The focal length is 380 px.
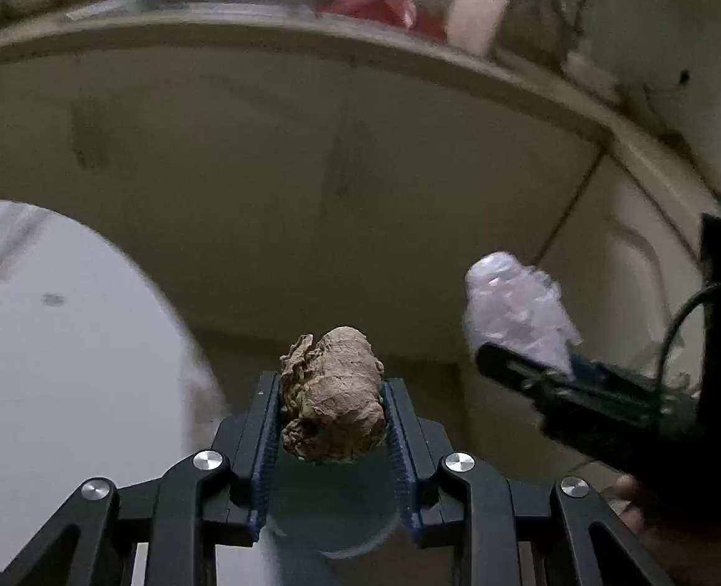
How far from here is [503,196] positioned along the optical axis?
29.54 inches

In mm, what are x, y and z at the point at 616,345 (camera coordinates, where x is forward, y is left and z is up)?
(573, -435, -90)

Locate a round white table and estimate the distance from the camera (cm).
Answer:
(36,351), 17.4 cm

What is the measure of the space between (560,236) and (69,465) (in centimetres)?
86.3

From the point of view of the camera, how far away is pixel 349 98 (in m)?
0.609

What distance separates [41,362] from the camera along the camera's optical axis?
171 mm

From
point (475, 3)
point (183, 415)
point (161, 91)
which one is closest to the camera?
point (183, 415)

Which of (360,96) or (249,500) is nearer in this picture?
(249,500)

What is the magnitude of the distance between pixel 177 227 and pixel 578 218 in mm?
836

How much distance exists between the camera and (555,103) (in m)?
0.601

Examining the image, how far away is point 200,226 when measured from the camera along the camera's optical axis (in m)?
0.793

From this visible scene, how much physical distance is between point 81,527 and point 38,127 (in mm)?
895

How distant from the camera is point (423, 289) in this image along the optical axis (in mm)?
936

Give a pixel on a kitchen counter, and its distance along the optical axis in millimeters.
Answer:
(268, 34), 519 millimeters

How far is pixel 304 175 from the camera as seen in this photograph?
0.714m

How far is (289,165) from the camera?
2.291ft

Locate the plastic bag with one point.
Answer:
[514,308]

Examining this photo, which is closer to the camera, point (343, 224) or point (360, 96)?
point (360, 96)

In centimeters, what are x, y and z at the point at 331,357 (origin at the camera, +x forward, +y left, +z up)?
(11.5, 0.8, -1.9)

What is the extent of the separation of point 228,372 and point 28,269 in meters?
0.837

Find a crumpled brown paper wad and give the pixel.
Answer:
(331, 393)
